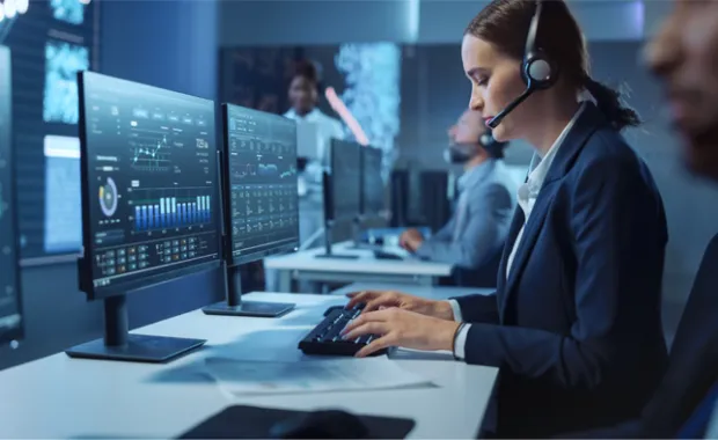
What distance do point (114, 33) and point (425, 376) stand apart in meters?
3.23

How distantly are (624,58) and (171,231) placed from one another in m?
4.05

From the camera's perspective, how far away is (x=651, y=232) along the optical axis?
41.4 inches

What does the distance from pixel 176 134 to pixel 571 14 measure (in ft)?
2.49

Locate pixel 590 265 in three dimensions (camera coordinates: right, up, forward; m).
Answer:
(0.35, -0.07, 1.04)

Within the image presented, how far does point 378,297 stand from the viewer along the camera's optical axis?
1.55 m

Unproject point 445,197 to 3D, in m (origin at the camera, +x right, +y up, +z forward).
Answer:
(0.49, 0.13, 3.95)

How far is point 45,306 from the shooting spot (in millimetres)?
3355

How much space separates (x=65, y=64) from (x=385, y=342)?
286cm

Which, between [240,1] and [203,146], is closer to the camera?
[203,146]

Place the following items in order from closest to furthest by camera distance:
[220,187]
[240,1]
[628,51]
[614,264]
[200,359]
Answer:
[614,264], [200,359], [220,187], [628,51], [240,1]

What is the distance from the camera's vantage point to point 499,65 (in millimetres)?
1280

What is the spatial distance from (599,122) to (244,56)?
4446mm

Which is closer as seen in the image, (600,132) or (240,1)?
(600,132)

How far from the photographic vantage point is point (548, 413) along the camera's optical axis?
3.83 feet

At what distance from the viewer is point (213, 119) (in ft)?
4.83

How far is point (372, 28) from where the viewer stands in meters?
5.13

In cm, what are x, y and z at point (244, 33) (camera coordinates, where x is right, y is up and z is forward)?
(-88, 145, 534)

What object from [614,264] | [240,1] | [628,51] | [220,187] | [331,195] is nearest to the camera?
[614,264]

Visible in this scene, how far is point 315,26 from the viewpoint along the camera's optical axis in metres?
5.23

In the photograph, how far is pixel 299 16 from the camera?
17.2 feet

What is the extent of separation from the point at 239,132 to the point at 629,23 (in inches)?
157

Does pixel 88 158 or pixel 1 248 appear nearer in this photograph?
pixel 88 158
